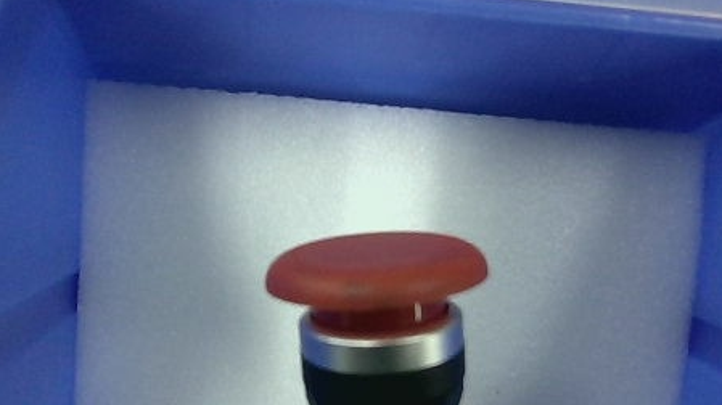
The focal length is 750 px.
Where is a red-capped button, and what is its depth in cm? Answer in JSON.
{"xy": [365, 283], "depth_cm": 12.9}
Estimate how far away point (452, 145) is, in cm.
20.8
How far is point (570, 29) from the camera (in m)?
0.169
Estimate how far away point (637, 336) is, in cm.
21.7
